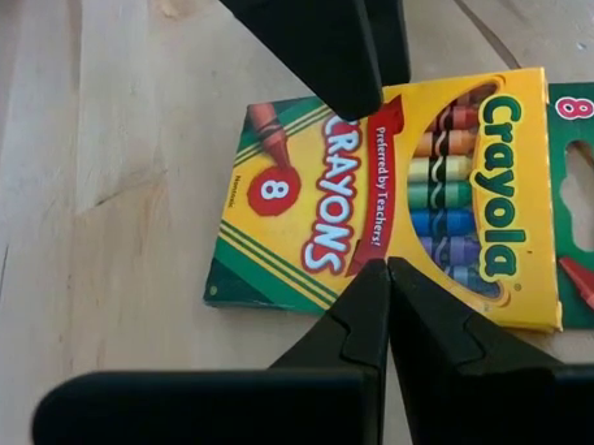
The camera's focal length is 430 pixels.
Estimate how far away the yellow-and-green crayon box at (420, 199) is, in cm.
11.4
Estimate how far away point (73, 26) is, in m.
0.204
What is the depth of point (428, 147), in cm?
11.2
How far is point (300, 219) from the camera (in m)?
0.115
